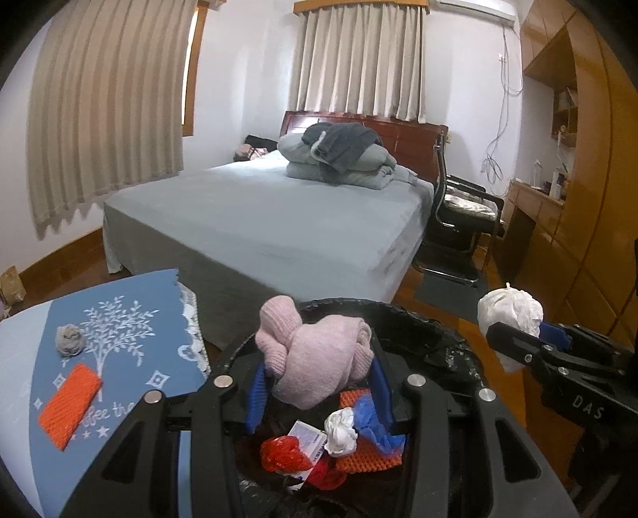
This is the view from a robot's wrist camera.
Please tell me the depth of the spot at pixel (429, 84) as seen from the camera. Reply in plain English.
1.63 meters or so.
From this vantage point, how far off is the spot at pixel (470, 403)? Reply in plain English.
Around 0.06 meters.
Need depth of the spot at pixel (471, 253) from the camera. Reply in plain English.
Somewhere near 1.75 meters.
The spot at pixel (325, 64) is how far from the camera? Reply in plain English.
It's roughly 1.87 meters from the lens.
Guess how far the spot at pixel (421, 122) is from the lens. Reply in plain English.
1.80 meters from the camera.
